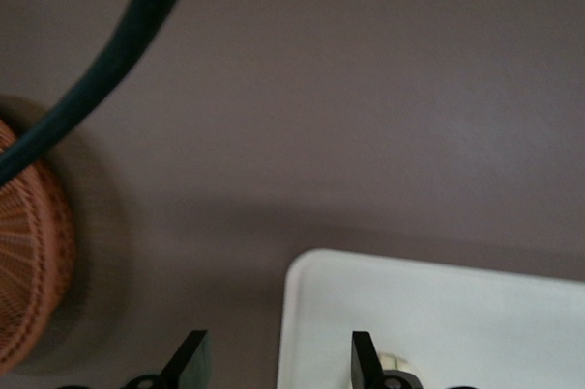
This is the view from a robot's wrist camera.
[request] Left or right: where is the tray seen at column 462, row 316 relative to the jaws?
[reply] right
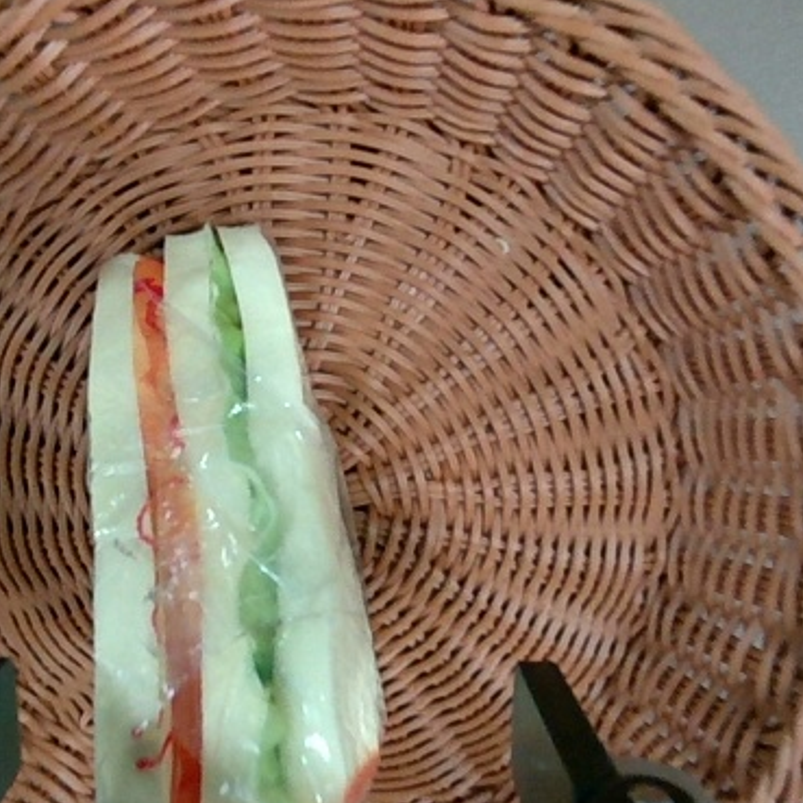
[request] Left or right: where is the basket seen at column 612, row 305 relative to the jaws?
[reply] right
